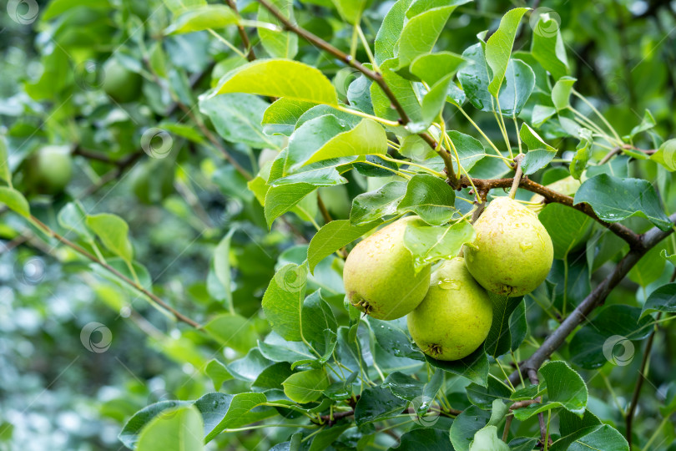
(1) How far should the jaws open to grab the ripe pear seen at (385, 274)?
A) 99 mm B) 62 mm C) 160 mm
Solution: B)
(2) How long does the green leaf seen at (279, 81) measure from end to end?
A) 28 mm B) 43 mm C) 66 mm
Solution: C)
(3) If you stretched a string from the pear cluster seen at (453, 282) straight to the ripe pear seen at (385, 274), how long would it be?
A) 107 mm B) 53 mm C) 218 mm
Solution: B)
